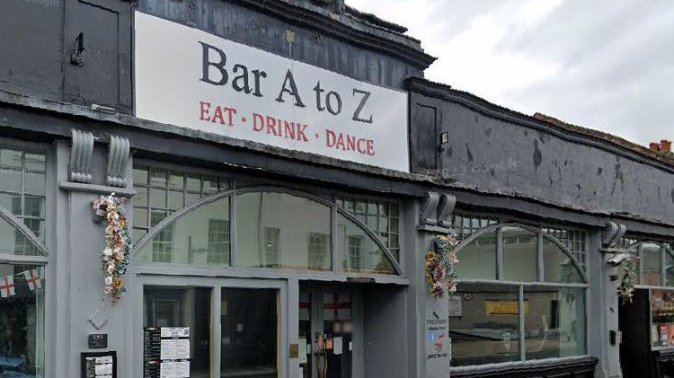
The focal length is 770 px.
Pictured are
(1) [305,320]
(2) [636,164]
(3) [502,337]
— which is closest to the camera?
(1) [305,320]

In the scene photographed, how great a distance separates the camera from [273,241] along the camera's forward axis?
31.0ft

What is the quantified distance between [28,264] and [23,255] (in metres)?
0.10

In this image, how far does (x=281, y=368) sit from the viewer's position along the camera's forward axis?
9.35 meters

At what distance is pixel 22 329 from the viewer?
23.2 ft

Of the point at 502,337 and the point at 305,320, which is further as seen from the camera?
the point at 502,337

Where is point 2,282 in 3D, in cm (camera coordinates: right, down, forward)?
(-303, 85, 695)

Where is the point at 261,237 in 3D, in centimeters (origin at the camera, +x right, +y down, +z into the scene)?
(-92, 58, 929)

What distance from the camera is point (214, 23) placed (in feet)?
29.2

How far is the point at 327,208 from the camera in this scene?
399 inches

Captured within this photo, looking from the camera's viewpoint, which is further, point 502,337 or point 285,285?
point 502,337

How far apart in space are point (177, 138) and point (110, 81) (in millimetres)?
895

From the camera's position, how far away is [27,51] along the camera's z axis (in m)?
7.19

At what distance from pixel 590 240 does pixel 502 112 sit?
3.74 m

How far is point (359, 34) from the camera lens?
10.5 meters

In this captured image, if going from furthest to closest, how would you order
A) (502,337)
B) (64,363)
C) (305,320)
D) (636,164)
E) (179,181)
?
(636,164) → (502,337) → (305,320) → (179,181) → (64,363)

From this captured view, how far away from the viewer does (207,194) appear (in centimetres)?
866

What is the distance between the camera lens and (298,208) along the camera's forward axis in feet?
32.1

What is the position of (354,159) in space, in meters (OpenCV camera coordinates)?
(0.23, -0.40, 10.30)

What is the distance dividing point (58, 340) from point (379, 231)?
196 inches

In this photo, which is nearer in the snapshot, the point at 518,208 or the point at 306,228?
the point at 306,228

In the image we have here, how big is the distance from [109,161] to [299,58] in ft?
10.6

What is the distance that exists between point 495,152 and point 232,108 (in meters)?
5.52
